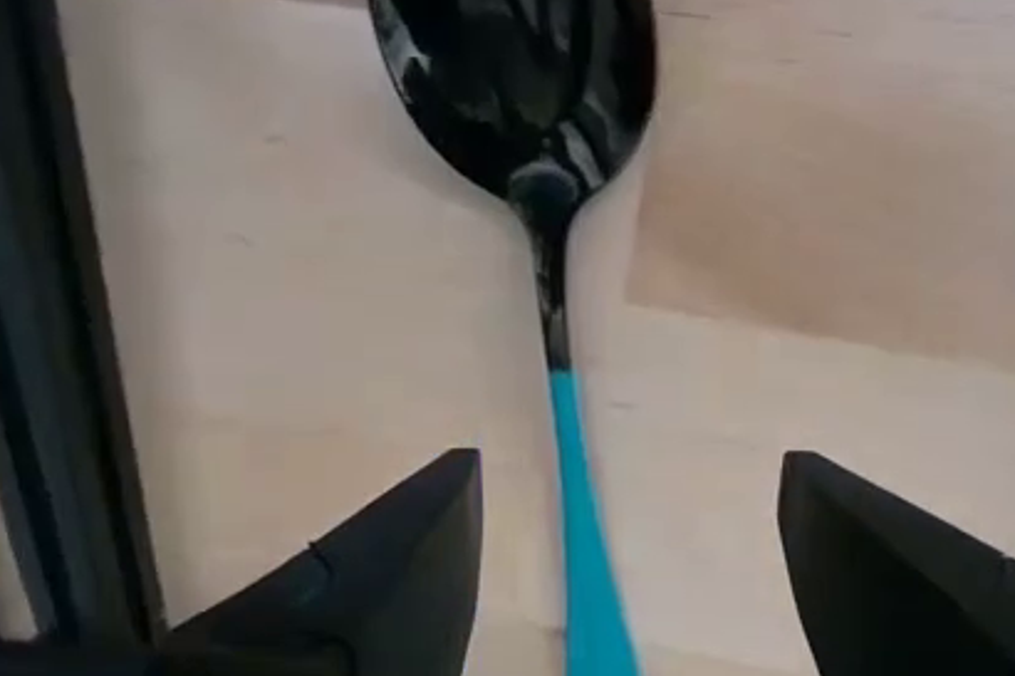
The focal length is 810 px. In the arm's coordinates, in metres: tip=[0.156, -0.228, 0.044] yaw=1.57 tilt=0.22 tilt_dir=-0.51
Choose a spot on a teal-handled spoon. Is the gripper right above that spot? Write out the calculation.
Teal-handled spoon: at (550, 271)
Where the gripper would land: (650, 313)
Gap right in the picture ≈ -0.019 m
Gap up in the picture ≈ 0.011 m
Picture right, in the arm's axes = (cos(yaw), sin(yaw)) = (cos(1.57), sin(1.57)) = (0.001, 1.000)
Picture up, in the arm's axes = (-sin(yaw), cos(yaw)) = (-1.000, 0.001)
Move = gap right × picture right + gap up × picture up = -0.019 × (0.001, 1.000) + 0.011 × (-1.000, 0.001) = (-0.011, -0.019) m
Target = tip + move = (0.156, -0.228) + (-0.011, -0.019) = (0.145, -0.247) m
Length of the move = √((-0.011)² + (-0.019)²) = 0.022 m
Lined up (within 0.02 m)? 0.022 ≥ 0.02, so no
